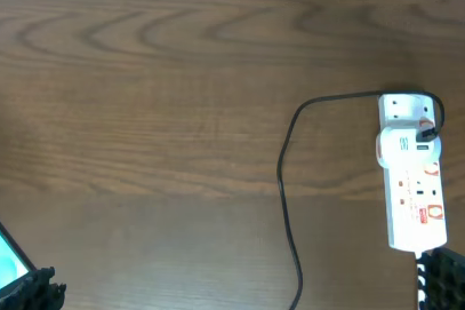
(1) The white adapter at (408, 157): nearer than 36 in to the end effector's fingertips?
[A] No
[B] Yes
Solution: [B] Yes
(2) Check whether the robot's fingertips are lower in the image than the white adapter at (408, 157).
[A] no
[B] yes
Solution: [B] yes
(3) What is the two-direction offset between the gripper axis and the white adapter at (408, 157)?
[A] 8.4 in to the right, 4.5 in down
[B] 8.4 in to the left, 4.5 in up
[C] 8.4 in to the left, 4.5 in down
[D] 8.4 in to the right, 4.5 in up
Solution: [A] 8.4 in to the right, 4.5 in down
